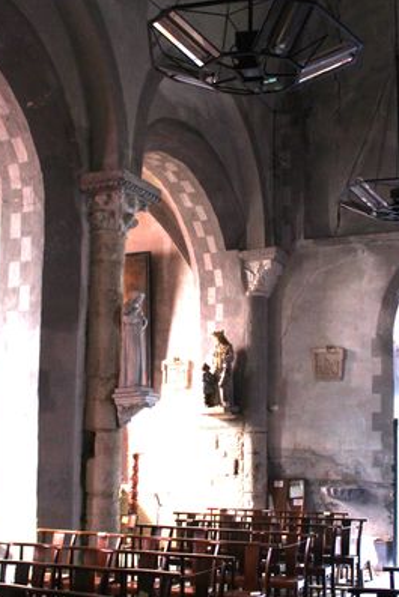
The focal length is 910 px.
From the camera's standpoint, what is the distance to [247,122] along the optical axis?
15603mm

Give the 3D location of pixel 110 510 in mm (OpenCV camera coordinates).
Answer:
(-1058, 2528, 10825)

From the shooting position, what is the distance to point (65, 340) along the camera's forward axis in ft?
35.9

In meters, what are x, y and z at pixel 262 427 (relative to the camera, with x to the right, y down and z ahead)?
(1.10, 2.25, 15.77)

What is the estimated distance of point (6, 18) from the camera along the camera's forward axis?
10.7 meters

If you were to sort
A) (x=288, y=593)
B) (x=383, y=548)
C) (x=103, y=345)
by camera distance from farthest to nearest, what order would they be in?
(x=383, y=548) > (x=103, y=345) > (x=288, y=593)

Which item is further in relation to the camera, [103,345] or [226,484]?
[226,484]

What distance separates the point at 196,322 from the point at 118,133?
24.1ft

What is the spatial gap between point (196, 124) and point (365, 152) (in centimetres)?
314

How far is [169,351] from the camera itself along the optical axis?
1841cm

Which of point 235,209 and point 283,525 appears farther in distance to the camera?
point 235,209

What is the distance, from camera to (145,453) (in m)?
17.8

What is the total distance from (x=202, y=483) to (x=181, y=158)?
5633mm

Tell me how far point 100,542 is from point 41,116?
5181mm

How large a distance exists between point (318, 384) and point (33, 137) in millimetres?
7013

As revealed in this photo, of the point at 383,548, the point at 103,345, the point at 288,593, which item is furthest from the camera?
the point at 383,548

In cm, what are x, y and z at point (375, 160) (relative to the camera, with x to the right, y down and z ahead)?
(306, -240, 1590)

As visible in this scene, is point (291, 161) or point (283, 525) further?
point (291, 161)

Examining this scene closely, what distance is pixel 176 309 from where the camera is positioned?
18.6m

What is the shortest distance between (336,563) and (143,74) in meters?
6.54

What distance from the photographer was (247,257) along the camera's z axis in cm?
1599

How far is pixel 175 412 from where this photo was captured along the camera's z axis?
1761 cm

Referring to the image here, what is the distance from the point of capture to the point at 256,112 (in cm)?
1596
